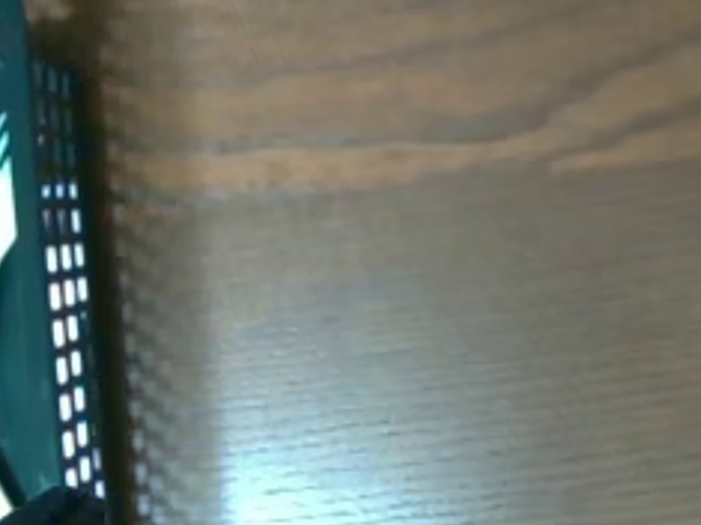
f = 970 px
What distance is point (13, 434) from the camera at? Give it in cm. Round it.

38 centimeters, roughly.

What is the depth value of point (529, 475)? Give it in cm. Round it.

Maybe 36 centimeters.

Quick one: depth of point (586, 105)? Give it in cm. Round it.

Close to 35 centimeters.

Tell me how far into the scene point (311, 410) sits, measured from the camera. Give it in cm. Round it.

It's about 37 centimeters away.

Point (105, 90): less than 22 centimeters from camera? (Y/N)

N.

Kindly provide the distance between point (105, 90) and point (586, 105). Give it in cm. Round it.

Somewhere around 18 centimeters.

